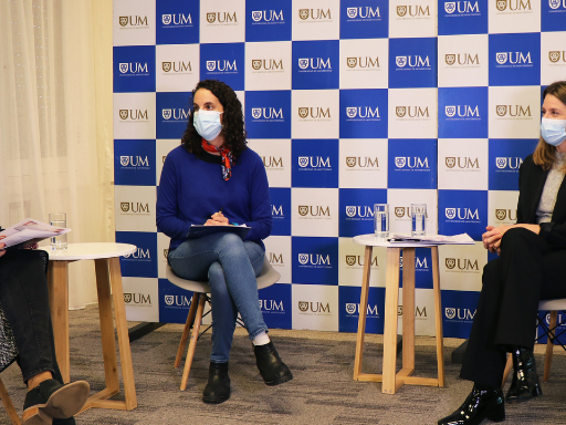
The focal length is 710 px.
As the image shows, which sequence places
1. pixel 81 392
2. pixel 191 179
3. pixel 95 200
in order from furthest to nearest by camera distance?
pixel 95 200 → pixel 191 179 → pixel 81 392

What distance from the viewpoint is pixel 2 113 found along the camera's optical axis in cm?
385

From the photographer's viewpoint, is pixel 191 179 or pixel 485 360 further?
pixel 191 179

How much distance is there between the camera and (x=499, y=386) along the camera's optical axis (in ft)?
7.46

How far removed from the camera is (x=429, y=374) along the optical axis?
117 inches

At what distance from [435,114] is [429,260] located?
0.74m

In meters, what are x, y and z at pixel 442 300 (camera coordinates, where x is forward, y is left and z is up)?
(3.52, -0.81, -0.45)

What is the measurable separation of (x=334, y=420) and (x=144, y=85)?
2.25 meters

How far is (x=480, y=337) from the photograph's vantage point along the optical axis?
2302mm

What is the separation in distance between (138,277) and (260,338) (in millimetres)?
1449

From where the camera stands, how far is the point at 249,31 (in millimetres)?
3757

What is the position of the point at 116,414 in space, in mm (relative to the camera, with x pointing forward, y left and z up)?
(2650, 595, -730)

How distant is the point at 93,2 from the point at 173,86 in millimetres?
1107

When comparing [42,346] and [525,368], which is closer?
[42,346]

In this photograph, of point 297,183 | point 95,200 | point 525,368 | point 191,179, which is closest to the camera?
point 525,368

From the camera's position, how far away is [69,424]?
2.22 metres

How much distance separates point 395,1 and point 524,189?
1.24 meters

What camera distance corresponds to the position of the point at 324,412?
2562mm

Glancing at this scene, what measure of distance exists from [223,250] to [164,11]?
1.69m

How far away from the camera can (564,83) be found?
2.69 metres

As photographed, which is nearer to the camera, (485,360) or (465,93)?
(485,360)

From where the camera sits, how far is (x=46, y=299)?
226cm

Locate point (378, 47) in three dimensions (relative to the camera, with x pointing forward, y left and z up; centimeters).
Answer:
(352, -48, 83)
